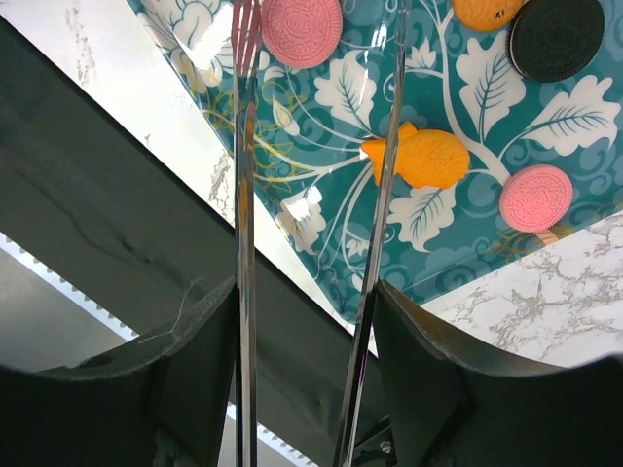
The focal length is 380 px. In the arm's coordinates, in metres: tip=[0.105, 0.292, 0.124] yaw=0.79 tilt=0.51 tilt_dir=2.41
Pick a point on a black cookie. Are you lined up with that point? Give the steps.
Black cookie: pixel (557, 34)
Where the gripper would land: (310, 207)
Gap right in the image ≈ 0.130 m
Gap up in the image ≈ 0.101 m
Image right, in the arm's axes = (cos(yaw), sin(yaw)) = (cos(0.79), sin(0.79)) = (0.704, 0.710)
Image up, in the arm's axes = (-sin(yaw), cos(yaw)) = (-0.710, 0.704)
Move = gap right · image right + gap up · image up = 0.130 · (0.704, 0.710) + 0.101 · (-0.710, 0.704) = (0.020, 0.163) m
Goal = tip + move = (0.105, 0.292) + (0.020, 0.163) = (0.125, 0.455) m
Distance to move = √(0.020² + 0.163²) = 0.164 m
Lined up (within 0.02 m)? 0.164 ≥ 0.02, so no
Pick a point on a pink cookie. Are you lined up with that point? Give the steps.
Pink cookie: pixel (537, 195)
Where the gripper would land: (310, 207)
Gap right in the image ≈ 0.143 m
Gap up in the image ≈ 0.011 m
Image right, in the arm's axes = (cos(yaw), sin(yaw)) = (cos(0.79), sin(0.79)) = (0.704, 0.710)
Image up, in the arm's axes = (-sin(yaw), cos(yaw)) = (-0.710, 0.704)
Move = gap right · image right + gap up · image up = 0.143 · (0.704, 0.710) + 0.011 · (-0.710, 0.704) = (0.093, 0.109) m
Goal = tip + move = (0.105, 0.292) + (0.093, 0.109) = (0.198, 0.401) m
Distance to move = √(0.093² + 0.109²) = 0.143 m
Lined up (within 0.02 m)? 0.143 ≥ 0.02, so no
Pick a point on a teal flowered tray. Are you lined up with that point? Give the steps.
Teal flowered tray: pixel (449, 237)
Where the gripper would land: (310, 207)
Gap right in the image ≈ 0.093 m
Gap up in the image ≈ -0.022 m
Image right, in the arm's axes = (cos(yaw), sin(yaw)) = (cos(0.79), sin(0.79)) = (0.704, 0.710)
Image up, in the arm's axes = (-sin(yaw), cos(yaw)) = (-0.710, 0.704)
Move = gap right · image right + gap up · image up = 0.093 · (0.704, 0.710) + (-0.022) · (-0.710, 0.704) = (0.081, 0.051) m
Goal = tip + move = (0.105, 0.292) + (0.081, 0.051) = (0.186, 0.343) m
Distance to move = √(0.081² + 0.051²) = 0.096 m
Lined up (within 0.02 m)? 0.096 ≥ 0.02, so no
